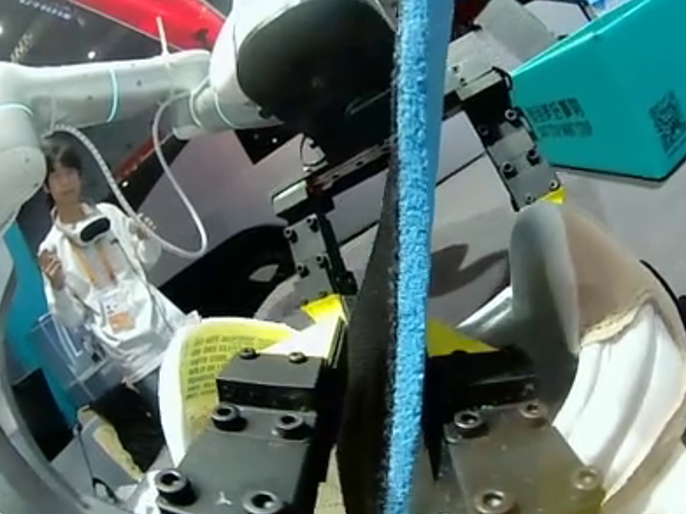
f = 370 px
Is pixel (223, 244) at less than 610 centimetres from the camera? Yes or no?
Yes.
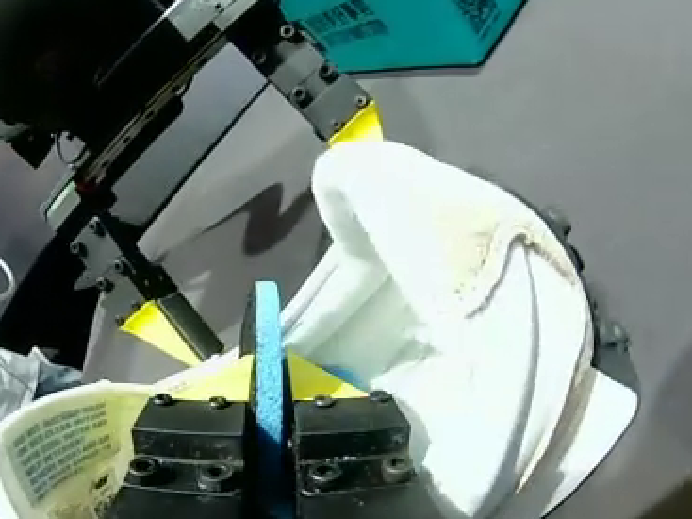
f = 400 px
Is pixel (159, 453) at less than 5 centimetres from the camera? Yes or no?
No.
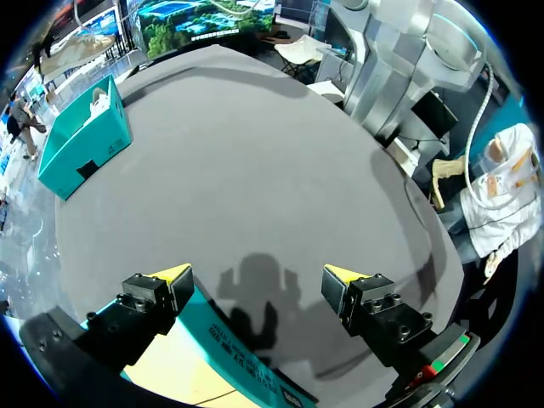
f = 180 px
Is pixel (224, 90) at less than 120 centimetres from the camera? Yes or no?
Yes.
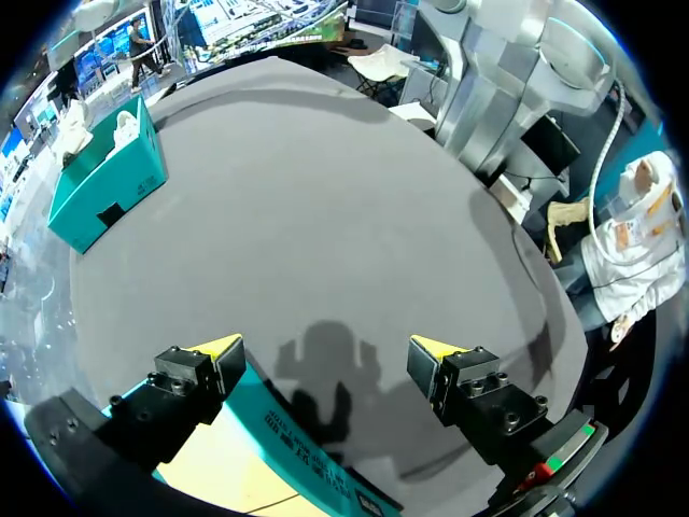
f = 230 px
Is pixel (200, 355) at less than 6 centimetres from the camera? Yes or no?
No.
